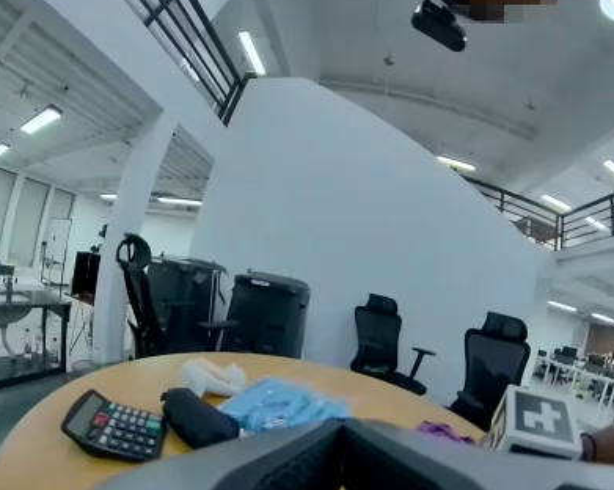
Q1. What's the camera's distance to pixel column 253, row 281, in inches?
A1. Approx. 64.6 in

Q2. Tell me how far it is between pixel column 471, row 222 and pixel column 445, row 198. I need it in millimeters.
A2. Approx. 386 mm

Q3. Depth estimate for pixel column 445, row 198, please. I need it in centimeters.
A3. Approx. 231.4 cm

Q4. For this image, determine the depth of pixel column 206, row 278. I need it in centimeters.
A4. Approx. 191.3 cm

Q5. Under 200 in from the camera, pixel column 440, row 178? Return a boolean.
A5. True

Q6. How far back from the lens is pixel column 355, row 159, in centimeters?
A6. Approx. 255.6 cm

